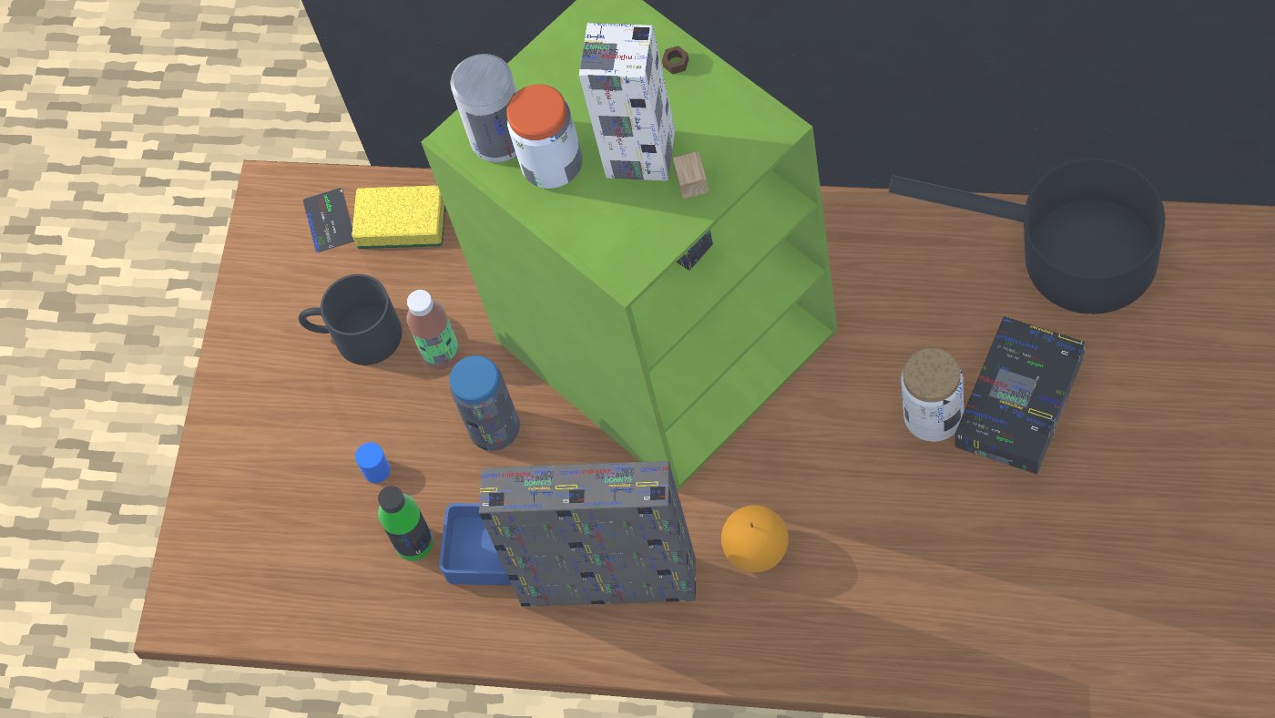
How far does the jar near x=544, y=136 sit from the pot near x=1076, y=230 in m? 0.84 metres
Can you see whether the sponge near x=398, y=217 or the jar near x=544, y=136 is farther from the camera? The sponge
Would the jar near x=544, y=136 make it through a 0.034 metres-wide passage? (Y/N) N
